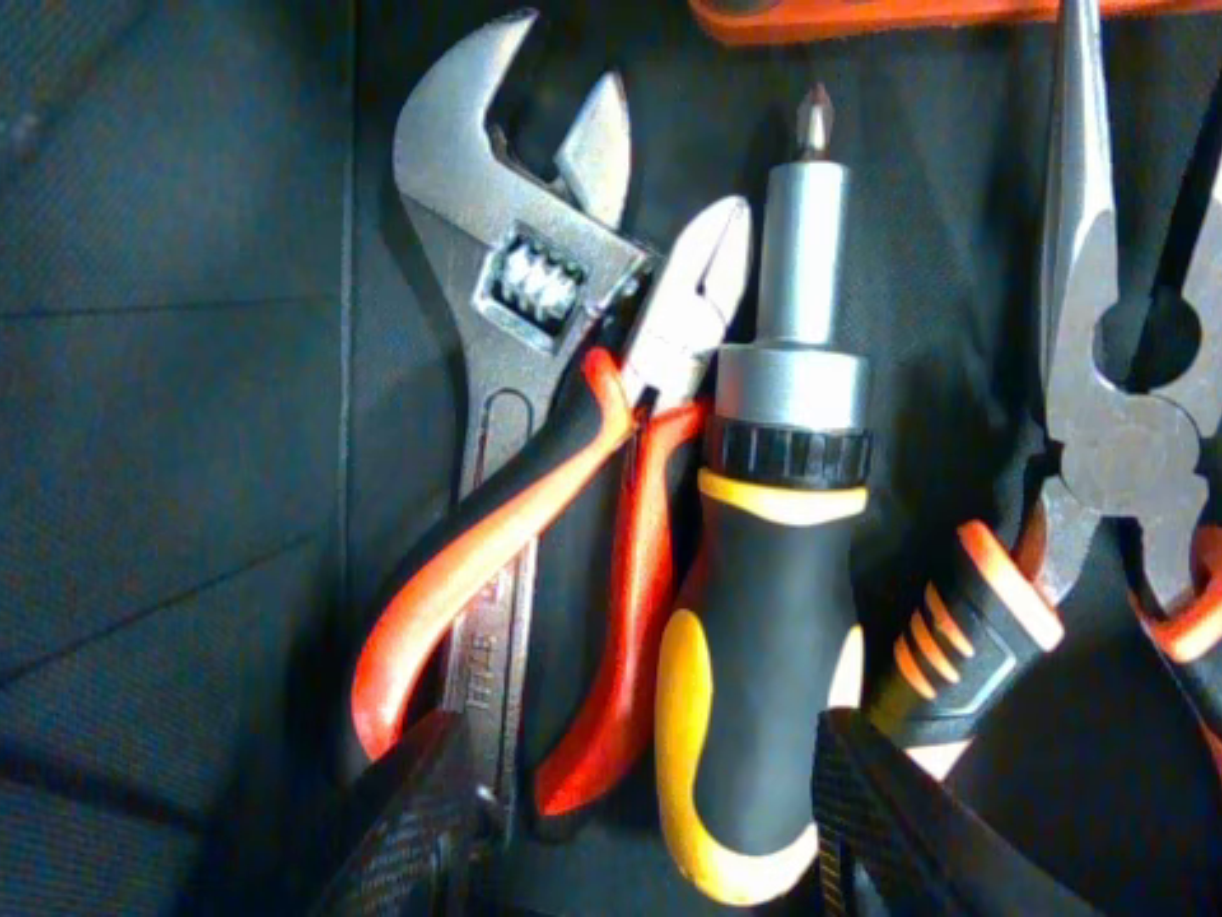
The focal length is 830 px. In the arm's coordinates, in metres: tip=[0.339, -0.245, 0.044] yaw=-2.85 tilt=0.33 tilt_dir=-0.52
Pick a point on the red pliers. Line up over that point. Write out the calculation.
Red pliers: at (1123, 434)
Where the gripper would land: (684, 648)
Gap right in the picture ~ 0.055 m
Gap up in the picture ~ 0.035 m
Picture right, in the arm's axes = (cos(yaw), sin(yaw)) = (cos(-2.85), sin(-2.85)) = (-0.958, -0.287)
Picture up, in the arm's axes = (-sin(yaw), cos(yaw)) = (0.287, -0.958)
Move = gap right * picture right + gap up * picture up = 0.055 * (-0.958, -0.287) + 0.035 * (0.287, -0.958) = (-0.043, -0.049) m
Target = tip + move = (0.339, -0.245) + (-0.043, -0.049) = (0.296, -0.294) m
Distance to move = sqrt((-0.043)**2 + (-0.049)**2) = 0.065 m
Lined up to begin with (within 0.02 m)? 0.065 >= 0.02, so no
